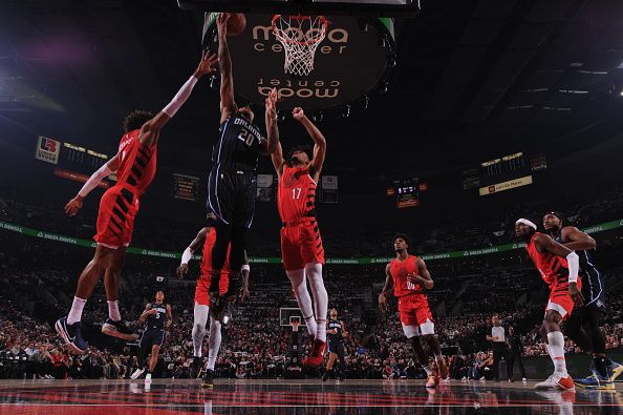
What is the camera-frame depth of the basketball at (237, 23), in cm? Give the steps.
Edges: (235, 13), (235, 35)
Real size parallel to the image plane ~ 25.0 cm
Size in pixels = 35 - 13 = 22 px
Focal length ~ 470 px
Distance = focal length * real size / size in pixels = 470 * 25.0 / 22 = 534.1 cm
